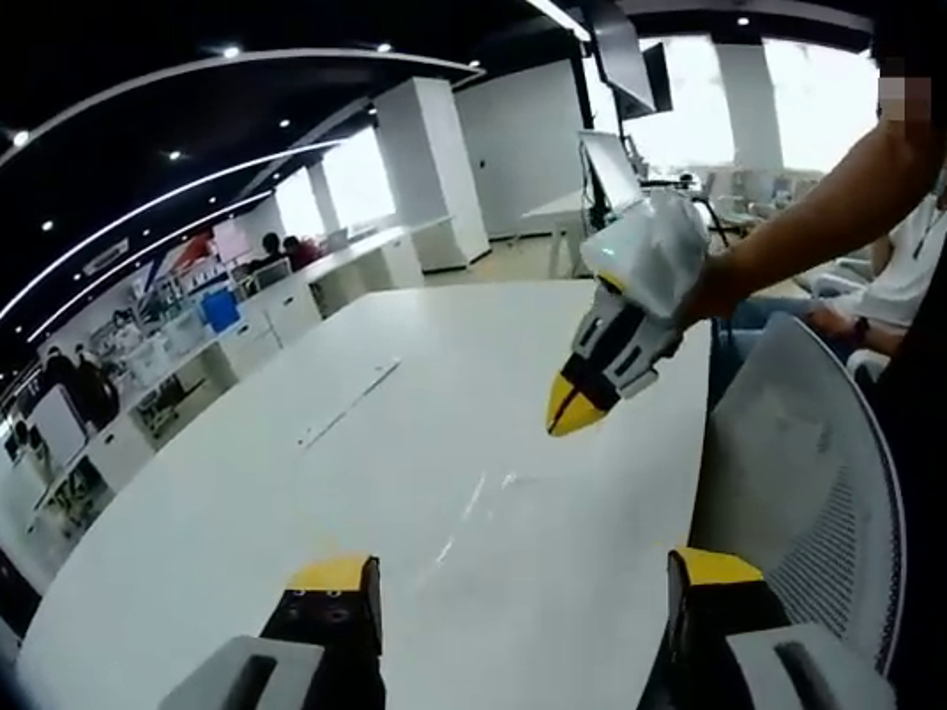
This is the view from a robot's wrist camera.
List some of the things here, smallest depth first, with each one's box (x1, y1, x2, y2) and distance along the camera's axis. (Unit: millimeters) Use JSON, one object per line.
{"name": "blue box", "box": [201, 290, 240, 334], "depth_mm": 1837}
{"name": "white cabinet", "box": [219, 316, 281, 380], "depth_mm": 2029}
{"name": "white cabinet", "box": [265, 281, 322, 348], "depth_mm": 2311}
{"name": "black monitor", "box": [253, 256, 292, 291], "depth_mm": 3104}
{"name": "white desk", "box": [292, 226, 424, 318], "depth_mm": 3135}
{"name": "white cabinet", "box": [382, 235, 424, 288], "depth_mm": 3277}

